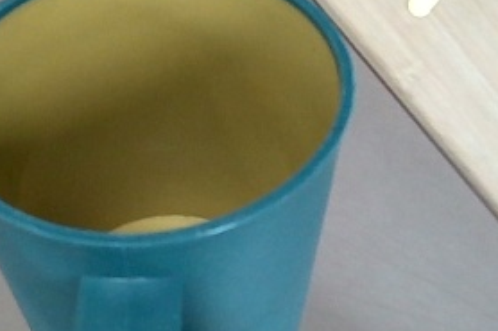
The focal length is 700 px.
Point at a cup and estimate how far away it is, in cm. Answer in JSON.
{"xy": [142, 111], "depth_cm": 18.2}
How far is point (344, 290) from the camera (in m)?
0.43
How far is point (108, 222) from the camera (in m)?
0.21
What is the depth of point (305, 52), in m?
0.15
